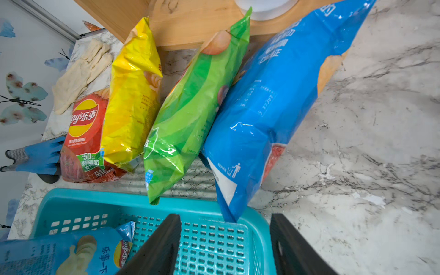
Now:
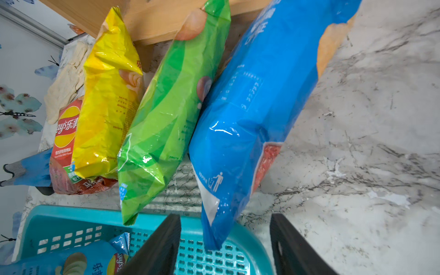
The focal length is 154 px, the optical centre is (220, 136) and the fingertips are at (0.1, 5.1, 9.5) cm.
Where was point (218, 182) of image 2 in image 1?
[236, 171]
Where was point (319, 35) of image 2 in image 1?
[320, 63]
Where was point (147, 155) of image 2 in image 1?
[172, 147]
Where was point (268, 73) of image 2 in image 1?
[280, 88]
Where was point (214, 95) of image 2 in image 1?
[230, 101]
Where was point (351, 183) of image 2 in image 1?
[339, 185]
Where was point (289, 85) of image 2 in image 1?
[295, 99]
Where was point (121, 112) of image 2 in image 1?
[143, 108]
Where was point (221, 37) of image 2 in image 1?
[240, 54]
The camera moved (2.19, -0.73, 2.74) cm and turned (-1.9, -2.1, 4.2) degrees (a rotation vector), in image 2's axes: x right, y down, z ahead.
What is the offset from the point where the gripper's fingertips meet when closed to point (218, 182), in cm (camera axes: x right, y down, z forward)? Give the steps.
Match in image 1: (236, 171)
Lens distortion: small
Corrected for the turn = (236, 171) rotated by (1.9, 2.1, -4.2) degrees = (244, 164)
Parallax in x = 244 - 218 = 26 px
Pixels from centre = 244 - 220 = 24 px
Depth = (focal length · move right - pixels from centre · move ahead) / parallax = (154 · 2.19 - 24 · 2.74) / 26 = (337.26 - 65.76) / 26 = 271.5 / 26 = 10.4 cm
Right of the camera ≈ -0.2 cm
Down from the camera ≈ 2.9 cm
Offset = (right, down, depth) - fingertips = (-0.2, 2.9, 10.4) - (0.1, 5.1, 9.5) = (-0.3, -2.2, 0.9) cm
Would the fingertips close on that exact spot? no
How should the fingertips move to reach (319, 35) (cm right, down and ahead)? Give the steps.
Match in image 1: (320, 63)
Lens distortion: small
Corrected for the turn = (320, 63) rotated by (1.9, 2.1, -4.2) degrees = (324, 47)
Parallax in y = 47 - 35 = 12 px
Pixels from centre = 47 - 136 = -89 px
Depth = (focal length · move down - pixels from centre · move ahead) / parallax = (154 · (-0.73) - (-89) · 2.74) / 12 = (-112.42 - (-243.86)) / 12 = 131.44 / 12 = 11.0 cm
Right of the camera ≈ 7.1 cm
Down from the camera ≈ -6.8 cm
Offset = (right, down, depth) - fingertips = (7.1, -6.8, 11.0) - (0.1, 5.1, 9.5) = (7.0, -11.9, 1.5) cm
Would the fingertips close on that exact spot? no
